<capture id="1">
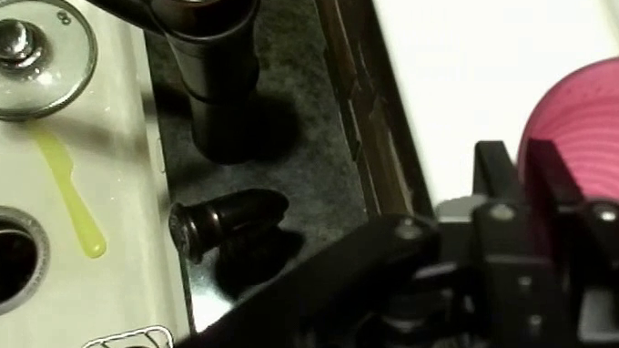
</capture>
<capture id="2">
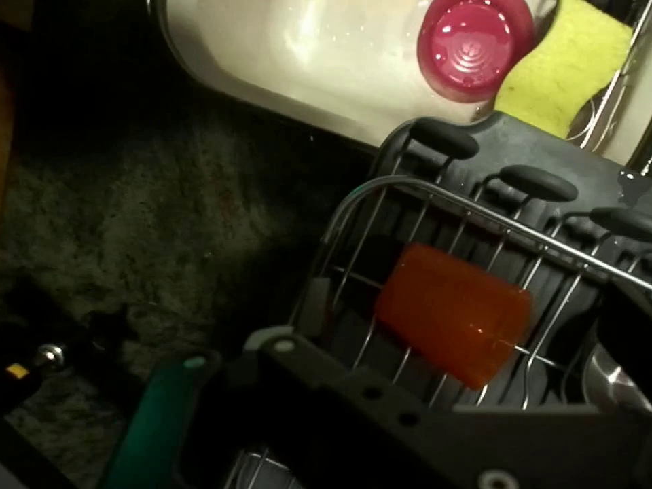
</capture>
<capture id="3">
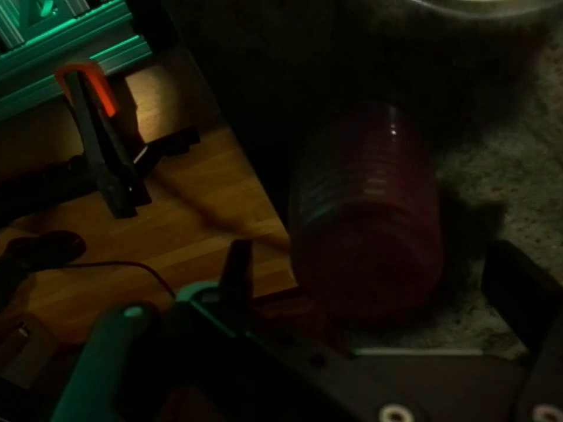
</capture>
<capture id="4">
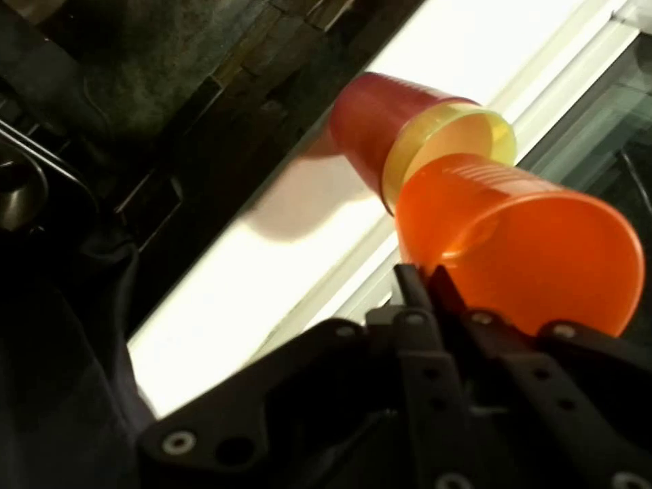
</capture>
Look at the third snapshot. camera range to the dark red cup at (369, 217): 14.2 centimeters
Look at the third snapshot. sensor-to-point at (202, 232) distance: 144.6 centimeters
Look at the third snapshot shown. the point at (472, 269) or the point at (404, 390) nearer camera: the point at (404, 390)
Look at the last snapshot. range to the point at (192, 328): 37.8 centimeters
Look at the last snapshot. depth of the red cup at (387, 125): 26.1 centimeters
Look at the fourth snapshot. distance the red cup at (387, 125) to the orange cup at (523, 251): 10.8 centimeters
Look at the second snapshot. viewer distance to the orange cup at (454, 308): 30.5 centimeters
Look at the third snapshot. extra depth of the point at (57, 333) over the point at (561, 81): 185.8 centimeters
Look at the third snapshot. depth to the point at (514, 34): 19.0 centimeters
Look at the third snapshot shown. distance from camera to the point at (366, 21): 19.4 centimeters
